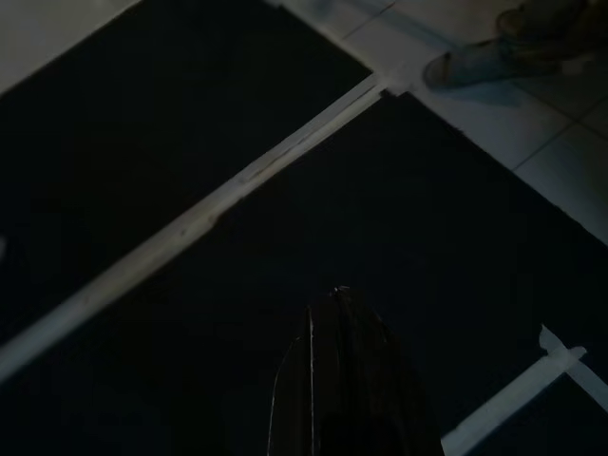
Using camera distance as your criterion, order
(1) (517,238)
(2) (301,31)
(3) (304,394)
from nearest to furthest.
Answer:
(3) (304,394), (1) (517,238), (2) (301,31)

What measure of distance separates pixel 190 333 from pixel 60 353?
22.8cm

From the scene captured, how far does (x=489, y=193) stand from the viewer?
618 millimetres

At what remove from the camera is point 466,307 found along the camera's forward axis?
1.788ft

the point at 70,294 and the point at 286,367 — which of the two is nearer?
the point at 286,367

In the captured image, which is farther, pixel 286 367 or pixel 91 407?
pixel 91 407

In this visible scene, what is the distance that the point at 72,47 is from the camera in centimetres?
100.0

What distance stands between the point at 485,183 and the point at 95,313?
2.266ft

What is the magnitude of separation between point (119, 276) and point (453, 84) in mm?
704

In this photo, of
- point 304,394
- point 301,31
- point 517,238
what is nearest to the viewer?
point 304,394

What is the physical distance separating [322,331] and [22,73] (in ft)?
4.023

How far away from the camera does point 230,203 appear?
694mm

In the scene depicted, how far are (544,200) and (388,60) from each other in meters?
0.410

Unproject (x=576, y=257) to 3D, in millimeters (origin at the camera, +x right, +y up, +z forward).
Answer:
(390, -49, 547)

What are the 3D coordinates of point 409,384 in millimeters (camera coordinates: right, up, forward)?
(21, -33, 78)

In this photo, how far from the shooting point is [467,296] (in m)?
0.551

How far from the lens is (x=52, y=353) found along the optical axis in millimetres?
630

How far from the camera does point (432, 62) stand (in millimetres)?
753

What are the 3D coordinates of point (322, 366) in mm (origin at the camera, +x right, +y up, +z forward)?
(4, -29, 78)

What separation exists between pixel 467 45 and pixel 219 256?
644mm

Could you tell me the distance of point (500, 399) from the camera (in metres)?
0.489

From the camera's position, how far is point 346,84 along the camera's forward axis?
0.772 m
